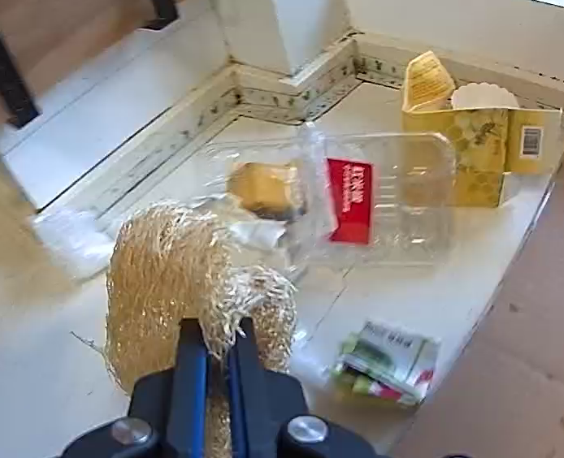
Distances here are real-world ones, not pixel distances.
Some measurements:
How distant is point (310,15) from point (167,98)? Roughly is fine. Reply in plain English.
Roughly 6 in in a straight line.

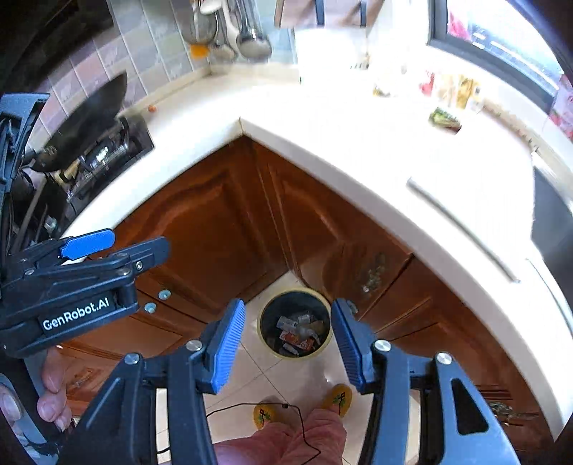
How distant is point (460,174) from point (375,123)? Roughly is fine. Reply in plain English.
Roughly 6 in in a straight line.

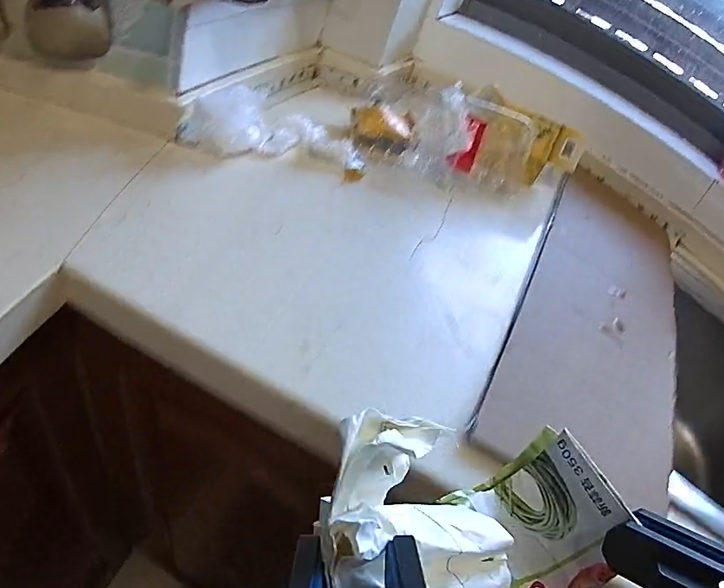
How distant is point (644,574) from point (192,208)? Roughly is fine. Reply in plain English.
Roughly 15 in in a straight line.

